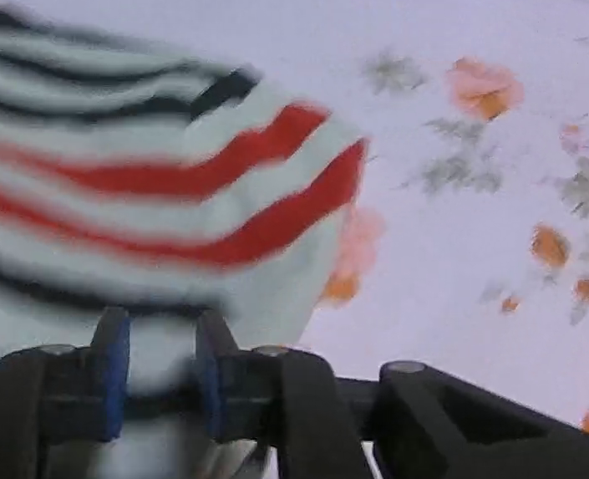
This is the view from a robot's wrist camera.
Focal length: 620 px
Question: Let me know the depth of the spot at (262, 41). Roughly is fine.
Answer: Roughly 381 millimetres from the viewpoint.

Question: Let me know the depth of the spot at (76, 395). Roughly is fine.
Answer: Roughly 94 millimetres from the viewpoint.

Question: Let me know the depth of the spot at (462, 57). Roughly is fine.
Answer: Roughly 400 millimetres from the viewpoint.

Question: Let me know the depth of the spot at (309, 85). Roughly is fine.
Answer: Roughly 356 millimetres from the viewpoint.

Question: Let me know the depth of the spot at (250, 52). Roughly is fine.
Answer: Roughly 372 millimetres from the viewpoint.

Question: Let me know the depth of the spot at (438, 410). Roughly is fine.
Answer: Roughly 84 millimetres from the viewpoint.

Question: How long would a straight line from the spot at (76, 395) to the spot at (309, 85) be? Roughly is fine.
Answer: About 291 millimetres apart.

